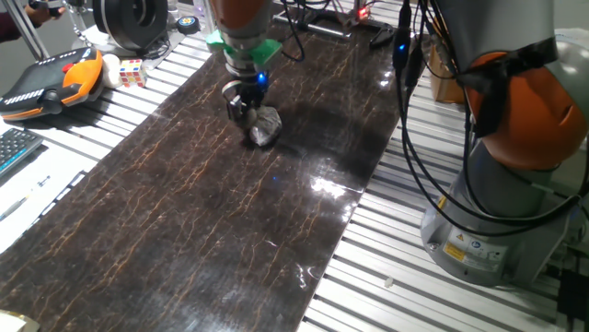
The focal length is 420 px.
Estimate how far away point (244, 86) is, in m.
0.922
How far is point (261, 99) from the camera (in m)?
1.037
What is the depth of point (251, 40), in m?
0.820
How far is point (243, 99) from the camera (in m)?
0.953
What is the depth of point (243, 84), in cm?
91.8
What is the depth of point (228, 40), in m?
0.821
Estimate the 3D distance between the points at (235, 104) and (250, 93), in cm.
5.2
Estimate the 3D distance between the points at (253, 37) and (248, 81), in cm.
11.8
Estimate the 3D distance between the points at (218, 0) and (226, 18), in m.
0.039
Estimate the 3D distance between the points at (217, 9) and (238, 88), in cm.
20.3
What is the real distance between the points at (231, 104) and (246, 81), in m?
0.063
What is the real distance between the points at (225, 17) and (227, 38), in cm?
5.2
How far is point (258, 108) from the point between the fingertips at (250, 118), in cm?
3.6
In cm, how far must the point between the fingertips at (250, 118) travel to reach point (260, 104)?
4.2
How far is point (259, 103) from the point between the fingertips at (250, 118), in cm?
4.3
